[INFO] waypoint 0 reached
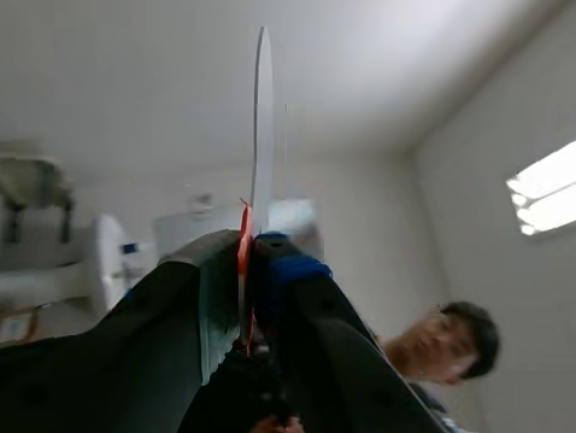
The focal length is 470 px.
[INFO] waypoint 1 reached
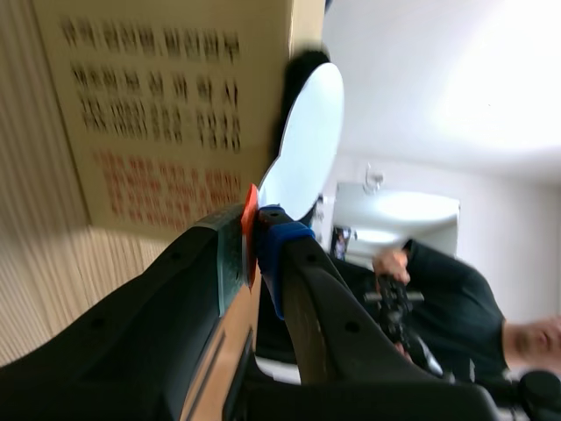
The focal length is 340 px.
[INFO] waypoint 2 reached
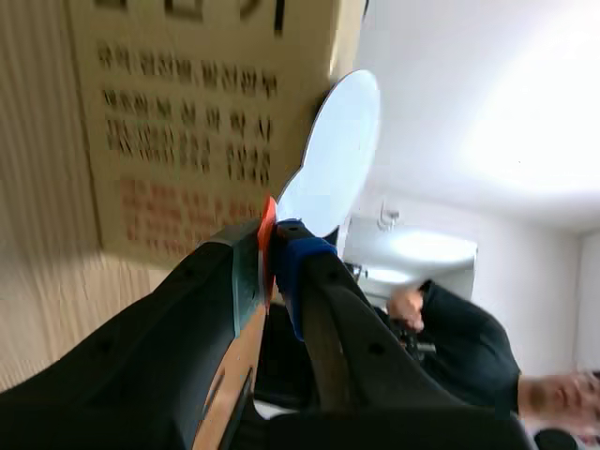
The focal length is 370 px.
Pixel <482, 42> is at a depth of 4 ft.
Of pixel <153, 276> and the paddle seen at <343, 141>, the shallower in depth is the paddle seen at <343, 141>.
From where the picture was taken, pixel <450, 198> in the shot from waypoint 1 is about 8 ft away.
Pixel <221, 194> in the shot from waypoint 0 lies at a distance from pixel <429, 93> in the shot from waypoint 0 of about 4 ft.
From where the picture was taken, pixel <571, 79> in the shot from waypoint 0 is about 5 ft away.
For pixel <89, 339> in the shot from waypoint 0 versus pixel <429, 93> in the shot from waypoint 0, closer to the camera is pixel <89, 339> in the shot from waypoint 0.
